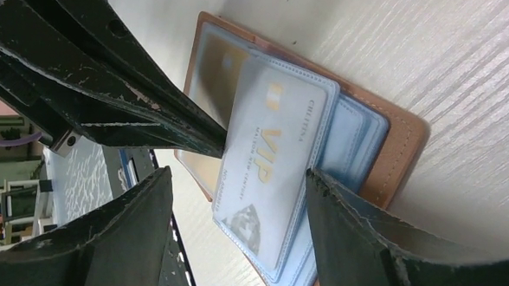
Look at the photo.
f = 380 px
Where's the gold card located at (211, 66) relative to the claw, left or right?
The answer is left.
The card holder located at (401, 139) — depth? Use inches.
Somewhere near 5.0 inches.
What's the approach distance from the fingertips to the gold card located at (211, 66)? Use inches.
3.4 inches forward.
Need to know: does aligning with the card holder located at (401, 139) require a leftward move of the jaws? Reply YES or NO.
NO.
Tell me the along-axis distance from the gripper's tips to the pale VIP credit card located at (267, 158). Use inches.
Estimated 0.7 inches.
